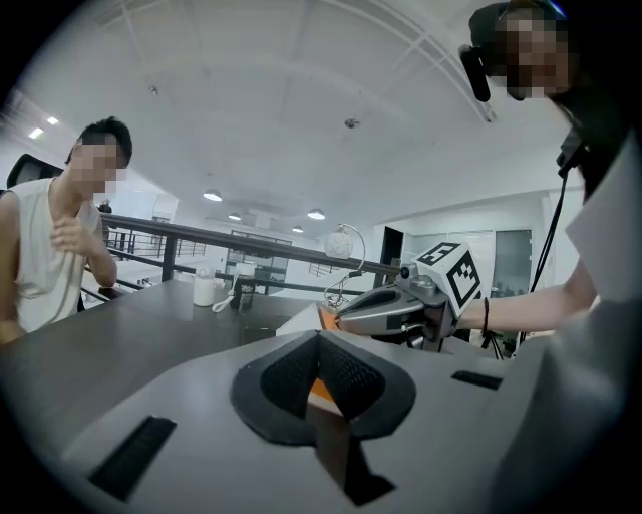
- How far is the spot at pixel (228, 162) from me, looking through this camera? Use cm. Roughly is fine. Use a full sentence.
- The spot at pixel (228, 162) appears at a camera distance of 339 centimeters.
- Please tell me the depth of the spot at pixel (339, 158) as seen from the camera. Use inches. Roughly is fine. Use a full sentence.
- In camera coordinates, the spot at pixel (339, 158) has a depth of 123 inches.
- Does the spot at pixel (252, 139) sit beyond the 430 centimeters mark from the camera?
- No
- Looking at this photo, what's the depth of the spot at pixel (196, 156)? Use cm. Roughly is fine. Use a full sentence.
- The range from the camera to the spot at pixel (196, 156) is 289 centimeters.
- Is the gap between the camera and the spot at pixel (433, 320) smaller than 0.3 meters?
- Yes
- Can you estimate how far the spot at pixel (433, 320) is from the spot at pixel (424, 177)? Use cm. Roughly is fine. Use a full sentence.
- The Euclidean distance from the spot at pixel (424, 177) to the spot at pixel (433, 320) measures 340 centimeters.
